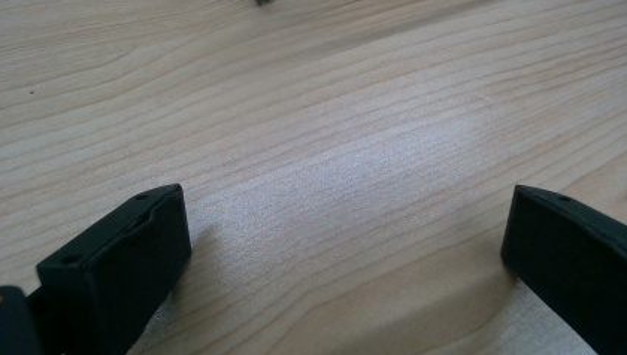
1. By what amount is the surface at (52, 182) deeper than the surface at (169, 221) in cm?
3.0 centimeters.
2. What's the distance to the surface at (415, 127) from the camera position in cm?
11.7 centimeters.
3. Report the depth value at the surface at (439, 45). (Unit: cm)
13.6 centimeters.
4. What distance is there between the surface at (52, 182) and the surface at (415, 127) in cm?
12.6 centimeters.
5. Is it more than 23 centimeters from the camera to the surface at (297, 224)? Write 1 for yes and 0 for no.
0
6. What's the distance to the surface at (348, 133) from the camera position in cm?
11.6 centimeters.
